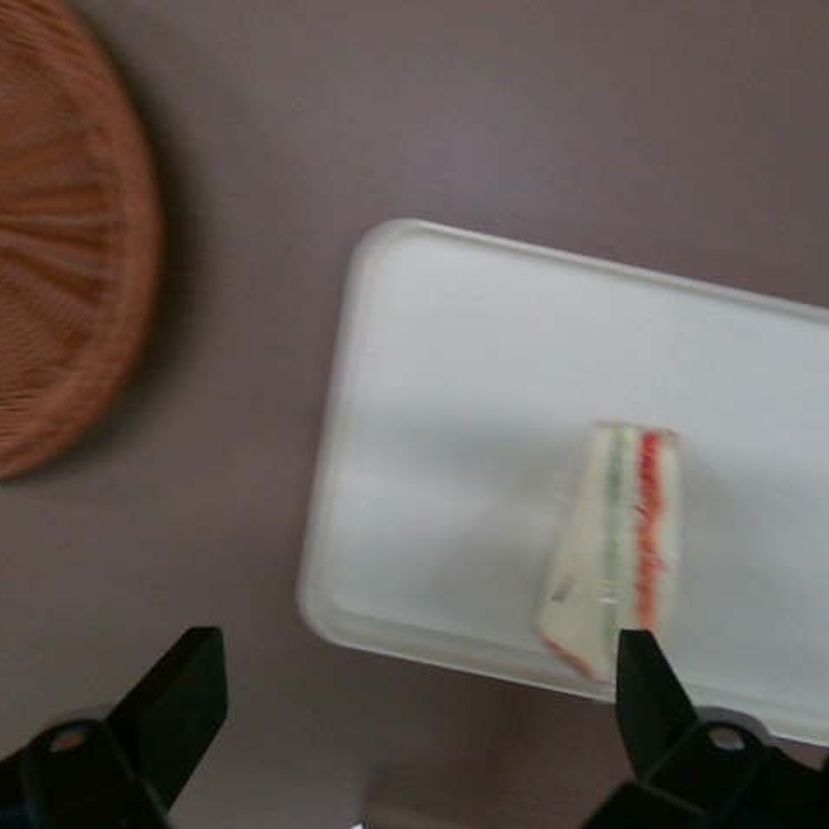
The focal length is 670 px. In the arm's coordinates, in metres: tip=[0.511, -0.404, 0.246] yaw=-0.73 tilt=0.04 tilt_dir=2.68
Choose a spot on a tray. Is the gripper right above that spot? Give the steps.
Tray: pixel (439, 434)
Going straight down, the gripper lands at: (470, 438)
Offset right in the image: about -0.019 m
Offset up in the image: about 0.003 m
Image right, in the arm's axes = (cos(yaw), sin(yaw)) = (cos(-0.73), sin(-0.73)) = (0.745, -0.667)
Image up, in the arm's axes = (-sin(yaw), cos(yaw)) = (0.667, 0.745)
Move = offset right * image right + offset up * image up = -0.019 * (0.745, -0.667) + 0.003 * (0.667, 0.745) = (-0.012, 0.015) m
Goal = tip + move = (0.511, -0.404) + (-0.012, 0.015) = (0.499, -0.389) m
Length of the move = sqrt((-0.012)^2 + 0.015^2) = 0.019 m
Lined up (within 0.02 m)? 0.019 < 0.02, so yes
